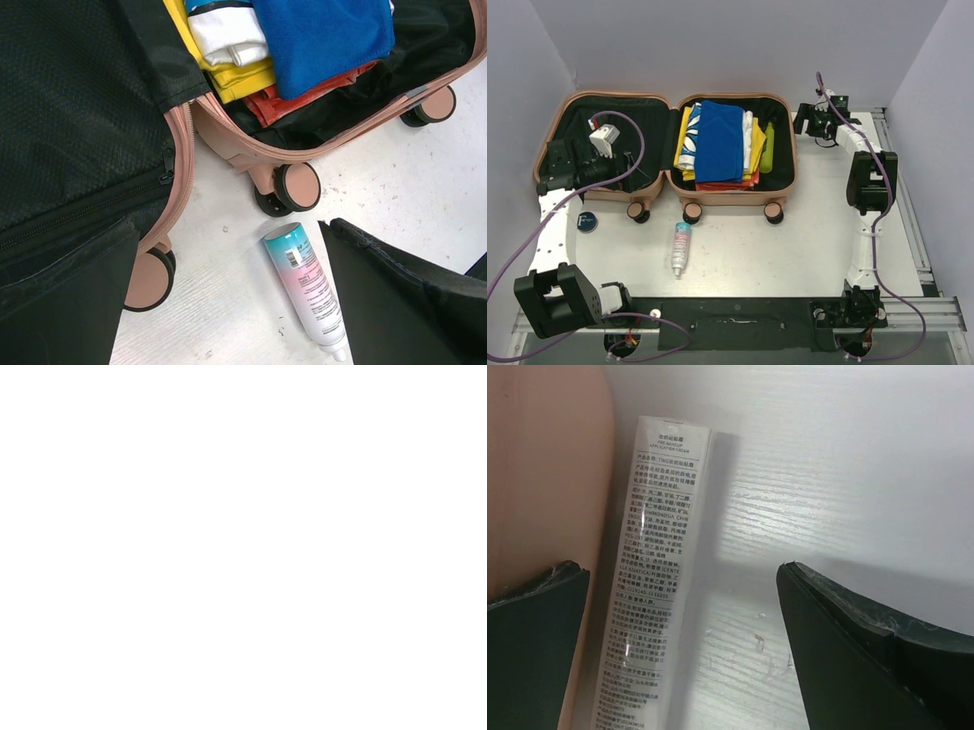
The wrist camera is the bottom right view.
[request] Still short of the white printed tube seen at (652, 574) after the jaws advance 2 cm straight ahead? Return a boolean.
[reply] false
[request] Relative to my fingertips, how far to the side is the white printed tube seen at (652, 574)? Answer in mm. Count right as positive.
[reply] -13
